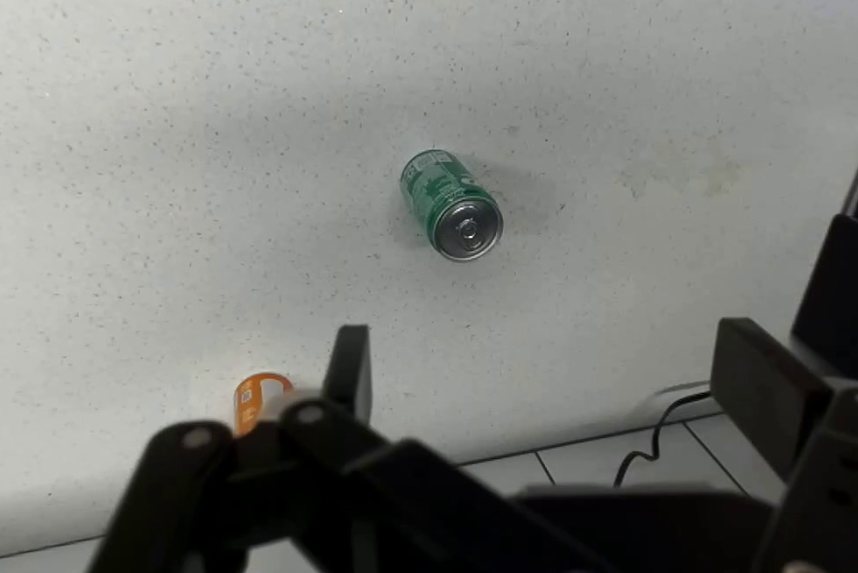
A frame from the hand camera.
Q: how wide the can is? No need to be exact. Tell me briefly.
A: Maybe 2 in.
